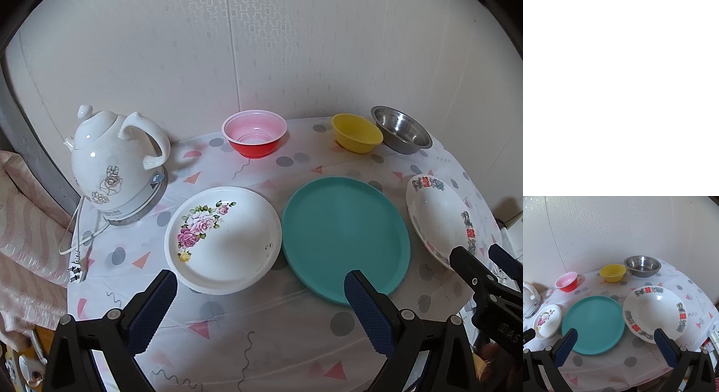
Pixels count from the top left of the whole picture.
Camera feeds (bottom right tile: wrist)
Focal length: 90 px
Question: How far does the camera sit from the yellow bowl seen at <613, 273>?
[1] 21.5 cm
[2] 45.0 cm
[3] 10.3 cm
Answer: 2

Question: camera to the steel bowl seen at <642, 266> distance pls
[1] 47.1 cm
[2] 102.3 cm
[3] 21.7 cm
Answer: 1

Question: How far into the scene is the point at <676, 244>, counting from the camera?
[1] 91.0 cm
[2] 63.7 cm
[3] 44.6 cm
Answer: 2

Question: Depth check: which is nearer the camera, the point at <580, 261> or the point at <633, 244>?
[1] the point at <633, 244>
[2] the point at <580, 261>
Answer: 2

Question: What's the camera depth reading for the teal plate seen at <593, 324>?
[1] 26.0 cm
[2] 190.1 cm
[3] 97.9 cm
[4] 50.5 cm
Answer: 1

